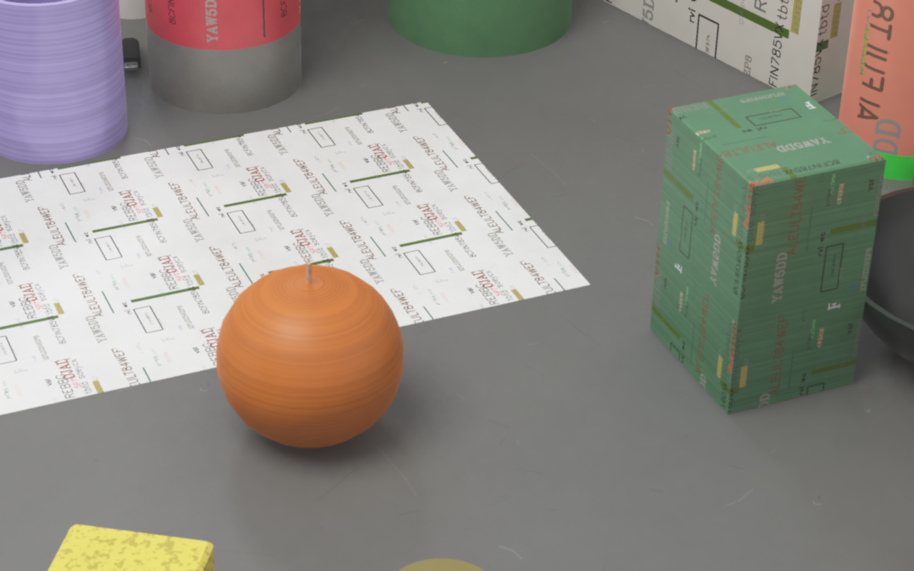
**For the log: distance between the plug seen at (131, 54) and the box seen at (764, 245)? (in centimetres)**
47.0cm

**In the actual world, point (574, 187) is how far from point (402, 510)? (in centimetres)**
29.1cm

**Could you estimate how far the plug seen at (131, 54) is from the camera? (in centimetres)**
123.4cm

**Which has more distance from the camera: the box seen at (764, 245) or point (456, 230)?**
Point (456, 230)

**Distance of point (402, 510) from the lens? (in centimetres)**
89.5cm

